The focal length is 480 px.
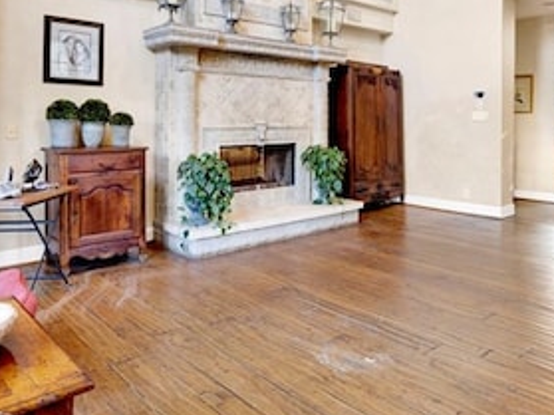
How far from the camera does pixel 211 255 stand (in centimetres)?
478

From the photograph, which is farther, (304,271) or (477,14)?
(477,14)

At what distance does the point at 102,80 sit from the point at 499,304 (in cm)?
411

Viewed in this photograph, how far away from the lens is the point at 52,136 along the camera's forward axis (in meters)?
4.44

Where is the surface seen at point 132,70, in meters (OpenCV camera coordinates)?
(-1.45, -1.45, 5.08)

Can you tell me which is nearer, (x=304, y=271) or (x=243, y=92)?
(x=304, y=271)

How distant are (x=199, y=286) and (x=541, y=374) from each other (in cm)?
242

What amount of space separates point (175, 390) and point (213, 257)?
7.48 ft

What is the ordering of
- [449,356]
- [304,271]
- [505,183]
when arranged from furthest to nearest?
[505,183], [304,271], [449,356]

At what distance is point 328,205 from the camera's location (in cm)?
578

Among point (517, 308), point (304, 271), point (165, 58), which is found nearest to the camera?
point (517, 308)

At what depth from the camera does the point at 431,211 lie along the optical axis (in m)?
6.56

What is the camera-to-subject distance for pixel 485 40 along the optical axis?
5.77 meters

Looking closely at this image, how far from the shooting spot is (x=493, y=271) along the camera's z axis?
13.0 feet

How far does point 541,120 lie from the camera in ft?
23.6

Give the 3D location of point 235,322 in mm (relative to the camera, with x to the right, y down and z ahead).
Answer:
(-221, 679, 3212)

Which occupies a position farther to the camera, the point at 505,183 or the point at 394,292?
the point at 505,183

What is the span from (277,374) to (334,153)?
353cm

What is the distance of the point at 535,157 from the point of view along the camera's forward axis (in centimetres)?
734

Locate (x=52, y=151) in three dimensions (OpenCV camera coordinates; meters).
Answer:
(-1.83, -0.51, 4.35)

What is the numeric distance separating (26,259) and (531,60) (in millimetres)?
7401

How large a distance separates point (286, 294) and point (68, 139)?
7.72ft

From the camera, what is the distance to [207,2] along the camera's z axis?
4945 mm
